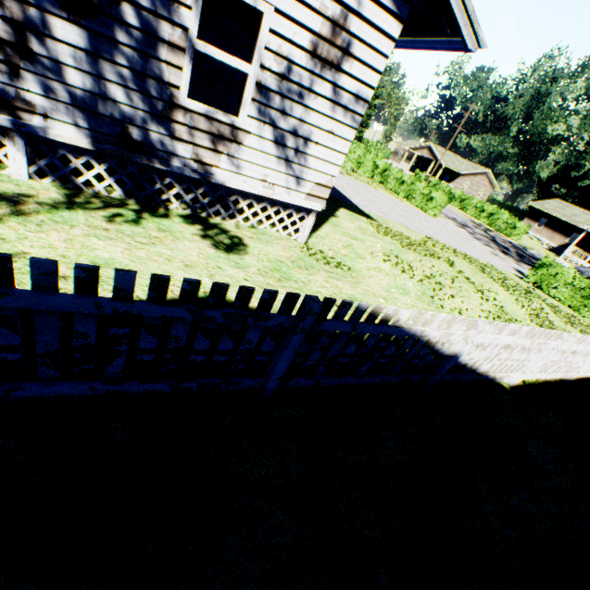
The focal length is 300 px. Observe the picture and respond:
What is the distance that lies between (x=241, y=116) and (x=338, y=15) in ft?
6.74

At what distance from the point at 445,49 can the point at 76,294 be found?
7046mm

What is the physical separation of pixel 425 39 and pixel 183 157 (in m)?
5.19

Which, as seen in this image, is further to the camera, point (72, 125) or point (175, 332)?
point (72, 125)

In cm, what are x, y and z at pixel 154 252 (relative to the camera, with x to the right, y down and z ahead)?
(-201, -61, 422)

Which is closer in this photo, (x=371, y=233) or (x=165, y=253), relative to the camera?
(x=165, y=253)

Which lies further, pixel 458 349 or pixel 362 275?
pixel 362 275

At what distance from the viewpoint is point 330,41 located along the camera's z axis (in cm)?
466

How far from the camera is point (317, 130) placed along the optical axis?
543 centimetres

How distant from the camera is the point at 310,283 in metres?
5.40

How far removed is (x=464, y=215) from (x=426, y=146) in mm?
22475

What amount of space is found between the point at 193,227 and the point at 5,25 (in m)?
3.12

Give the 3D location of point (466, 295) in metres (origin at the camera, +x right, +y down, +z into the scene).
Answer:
(4.77, -0.01, 8.25)

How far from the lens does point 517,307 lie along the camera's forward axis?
949cm

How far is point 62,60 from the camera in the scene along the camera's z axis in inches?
151

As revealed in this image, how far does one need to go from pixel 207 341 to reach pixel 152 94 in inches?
163

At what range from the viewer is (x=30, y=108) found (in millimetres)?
4019

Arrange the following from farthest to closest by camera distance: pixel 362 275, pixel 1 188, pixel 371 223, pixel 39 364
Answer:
1. pixel 371 223
2. pixel 362 275
3. pixel 1 188
4. pixel 39 364

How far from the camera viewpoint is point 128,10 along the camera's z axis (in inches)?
148

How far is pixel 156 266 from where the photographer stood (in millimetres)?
3988

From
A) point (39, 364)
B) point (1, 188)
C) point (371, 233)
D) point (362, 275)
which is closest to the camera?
point (39, 364)

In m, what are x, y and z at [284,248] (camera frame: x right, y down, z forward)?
(-0.21, -0.95, 6.02)

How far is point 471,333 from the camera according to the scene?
3633 millimetres
